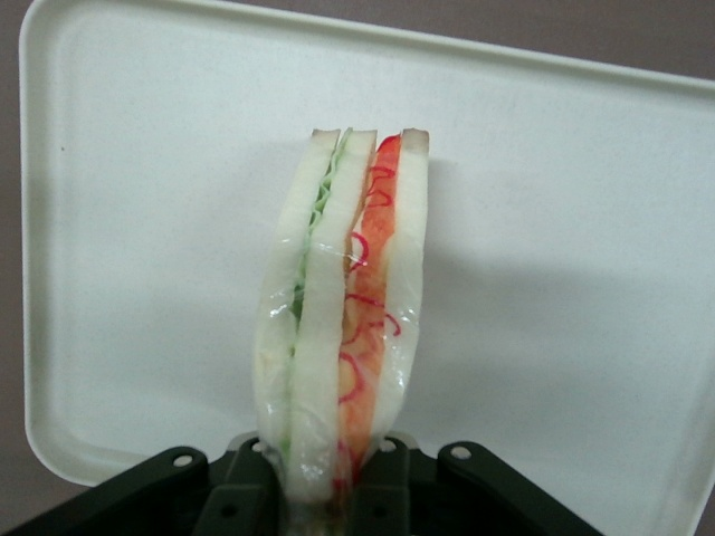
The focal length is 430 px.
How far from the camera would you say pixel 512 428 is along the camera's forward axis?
0.24 m

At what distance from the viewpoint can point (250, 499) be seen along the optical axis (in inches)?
3.58

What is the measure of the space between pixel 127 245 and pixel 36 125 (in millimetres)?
72

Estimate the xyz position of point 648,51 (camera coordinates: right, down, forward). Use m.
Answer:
(0.132, -0.102, 0.198)

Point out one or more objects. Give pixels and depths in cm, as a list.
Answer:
- sandwich (341, 324): 11.7 cm

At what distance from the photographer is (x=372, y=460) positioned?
0.364 feet

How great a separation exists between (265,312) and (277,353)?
0.041 feet

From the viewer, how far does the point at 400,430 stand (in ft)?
0.80

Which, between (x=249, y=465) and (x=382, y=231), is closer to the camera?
(x=249, y=465)

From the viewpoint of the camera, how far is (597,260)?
21.5 cm

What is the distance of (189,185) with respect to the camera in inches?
8.73

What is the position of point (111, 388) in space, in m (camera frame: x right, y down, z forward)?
(-0.145, 0.066, 0.250)

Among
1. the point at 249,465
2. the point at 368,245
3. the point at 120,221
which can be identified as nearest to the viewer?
the point at 249,465

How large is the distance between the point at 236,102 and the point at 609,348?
8.97 inches

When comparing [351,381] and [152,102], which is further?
[152,102]

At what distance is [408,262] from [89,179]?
0.19 metres

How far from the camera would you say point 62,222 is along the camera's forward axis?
0.755 feet

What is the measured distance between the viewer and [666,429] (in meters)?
0.23
